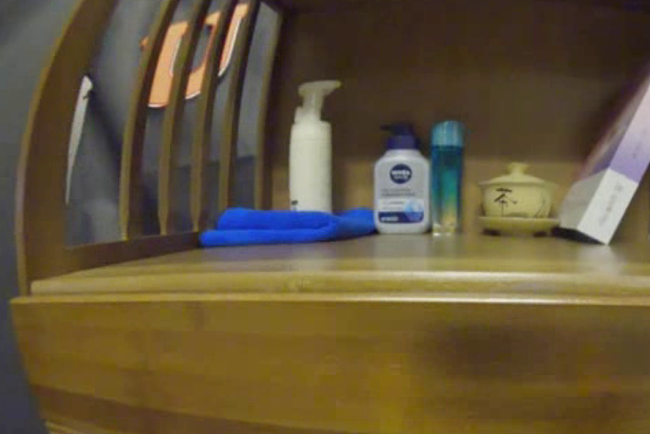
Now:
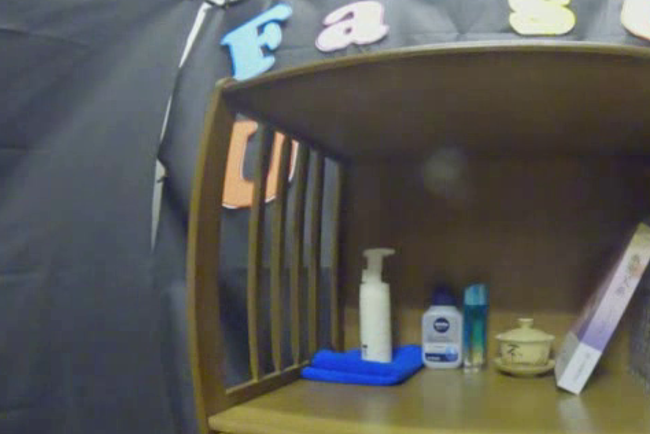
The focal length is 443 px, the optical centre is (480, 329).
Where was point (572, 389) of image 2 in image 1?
[596, 235]
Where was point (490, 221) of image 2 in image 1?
[466, 60]
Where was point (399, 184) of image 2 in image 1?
[352, 27]
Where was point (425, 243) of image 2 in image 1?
[381, 87]
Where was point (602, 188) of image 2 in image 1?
[605, 32]
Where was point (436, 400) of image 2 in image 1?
[397, 250]
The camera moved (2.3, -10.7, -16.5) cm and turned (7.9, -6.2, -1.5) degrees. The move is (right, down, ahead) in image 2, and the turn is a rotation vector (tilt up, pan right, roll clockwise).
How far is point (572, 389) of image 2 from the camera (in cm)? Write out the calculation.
Match in image 1: (596, 235)
Lens distortion: too large to triangulate
Depth by eye ≈ 48.0 cm
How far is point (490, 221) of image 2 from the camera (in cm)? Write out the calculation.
Match in image 1: (466, 60)
Lens distortion: too large to triangulate
Depth by eye ≈ 60.3 cm
